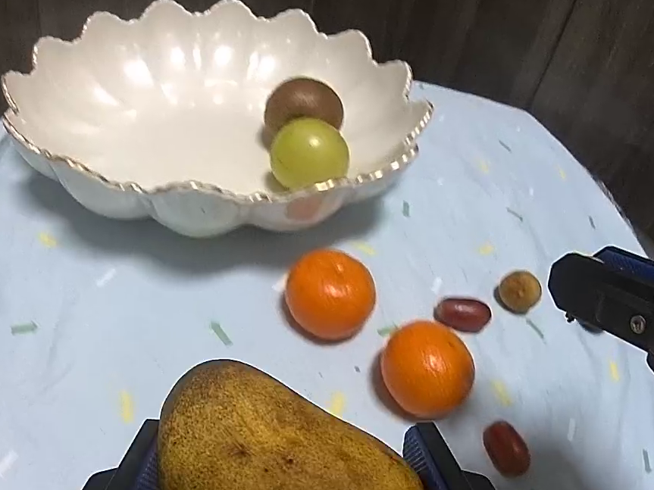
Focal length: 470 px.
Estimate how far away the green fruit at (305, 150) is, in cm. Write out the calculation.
Real size ≈ 4.6 cm
Opposite edges: (271, 160), (345, 140)
Size in pixels = sqrt((345 - 271)^2 + (160 - 140)^2) = 77 px
Depth = focal length * real size / size in pixels = 470 * 4.6 / 77 = 28.1 cm
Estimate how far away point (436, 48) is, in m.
0.54
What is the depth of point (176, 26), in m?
0.35
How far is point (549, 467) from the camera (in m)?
0.21
